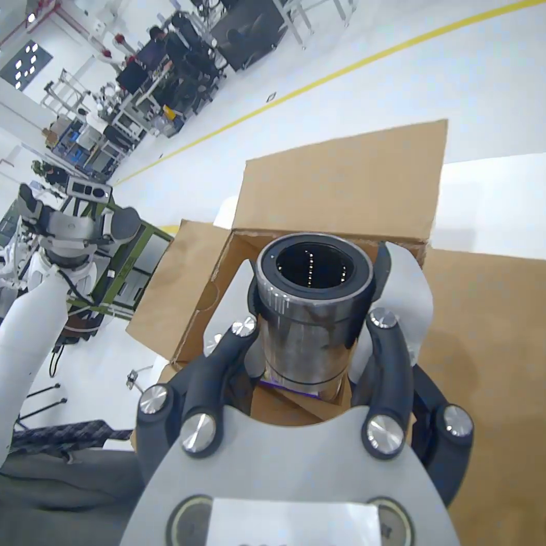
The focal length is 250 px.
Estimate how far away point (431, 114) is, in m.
1.34
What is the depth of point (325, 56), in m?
2.36
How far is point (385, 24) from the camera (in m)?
2.01
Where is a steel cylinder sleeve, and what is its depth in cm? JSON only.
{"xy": [335, 294], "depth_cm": 9.1}
